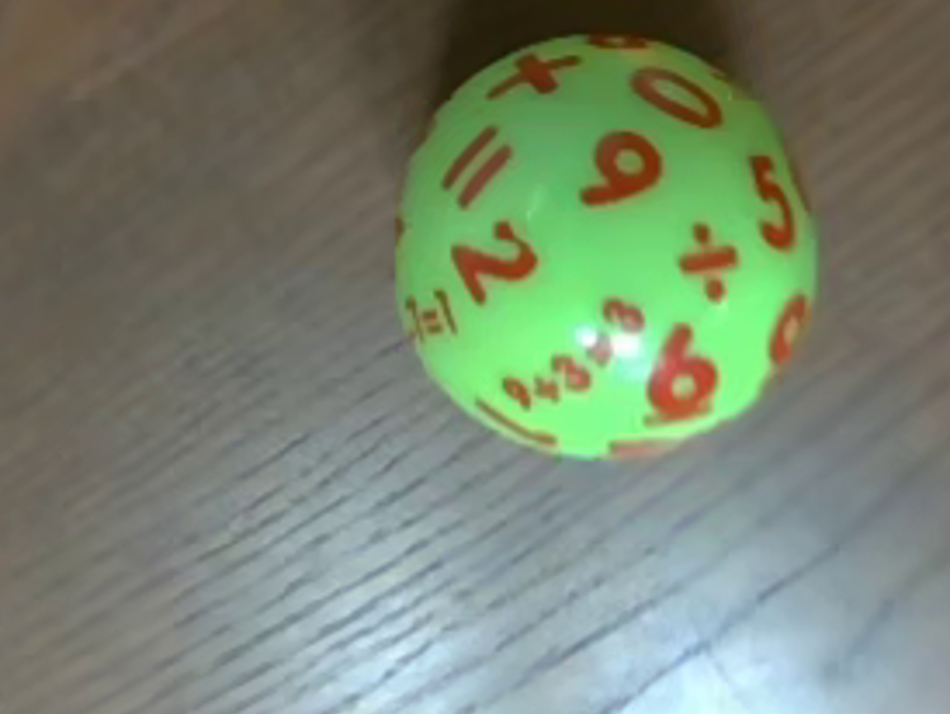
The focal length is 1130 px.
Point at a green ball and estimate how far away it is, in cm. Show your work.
Location: (601, 213)
Endpoints: (400, 247), (816, 247)
Apparent size = 816 - 400 = 416 px
True size ~ 5.9 cm
Depth = focal length * true size / apparent size = 1130 * 5.9 / 416 = 16.0 cm
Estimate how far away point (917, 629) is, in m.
0.229
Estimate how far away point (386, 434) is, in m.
0.223
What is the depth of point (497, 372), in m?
0.156
